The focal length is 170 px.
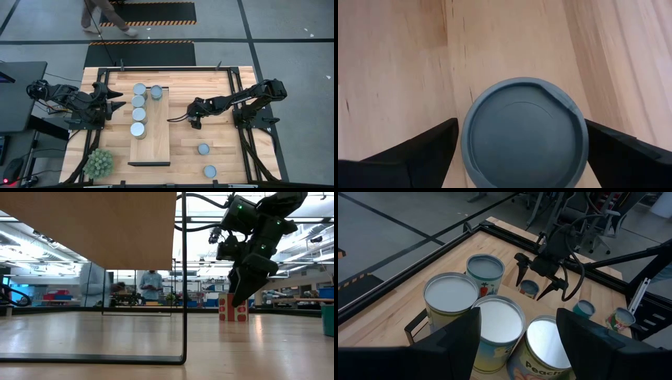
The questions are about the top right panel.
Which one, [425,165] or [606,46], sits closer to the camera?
[425,165]

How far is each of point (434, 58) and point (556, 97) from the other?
11.2 cm

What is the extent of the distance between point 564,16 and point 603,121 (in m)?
0.103

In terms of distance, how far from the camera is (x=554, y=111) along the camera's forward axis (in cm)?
8.5

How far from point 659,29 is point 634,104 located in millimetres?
80

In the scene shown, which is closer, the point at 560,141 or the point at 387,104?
the point at 560,141

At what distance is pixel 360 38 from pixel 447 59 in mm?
78

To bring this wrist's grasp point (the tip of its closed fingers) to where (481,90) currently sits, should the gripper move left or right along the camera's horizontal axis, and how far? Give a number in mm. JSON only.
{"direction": "left", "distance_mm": 30}

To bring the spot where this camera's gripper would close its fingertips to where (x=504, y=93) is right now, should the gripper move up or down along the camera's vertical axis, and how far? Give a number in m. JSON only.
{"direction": "up", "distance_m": 0.020}

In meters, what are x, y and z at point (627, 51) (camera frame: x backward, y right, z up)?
(-0.156, 0.115, 0.040)

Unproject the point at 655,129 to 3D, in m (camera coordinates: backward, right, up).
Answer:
(-0.146, 0.133, -0.030)

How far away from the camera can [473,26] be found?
0.152 m

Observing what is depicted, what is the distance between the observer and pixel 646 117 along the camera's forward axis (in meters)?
0.148

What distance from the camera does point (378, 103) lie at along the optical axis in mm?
138

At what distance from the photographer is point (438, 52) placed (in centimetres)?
14.7

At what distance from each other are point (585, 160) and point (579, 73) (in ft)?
0.295

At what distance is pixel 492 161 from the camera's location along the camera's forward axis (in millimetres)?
82

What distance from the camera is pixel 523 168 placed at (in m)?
0.081

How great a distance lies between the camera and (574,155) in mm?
83

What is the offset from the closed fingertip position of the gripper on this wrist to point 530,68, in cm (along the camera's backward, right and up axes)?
(-4.0, 1.3, 4.2)

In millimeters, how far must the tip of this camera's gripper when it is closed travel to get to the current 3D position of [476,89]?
54

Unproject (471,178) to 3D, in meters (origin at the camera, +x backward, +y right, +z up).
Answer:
(-0.079, -0.015, -0.039)

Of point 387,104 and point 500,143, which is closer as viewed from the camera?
point 500,143

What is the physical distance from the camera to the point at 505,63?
0.487 ft

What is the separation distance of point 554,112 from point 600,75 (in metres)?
0.094
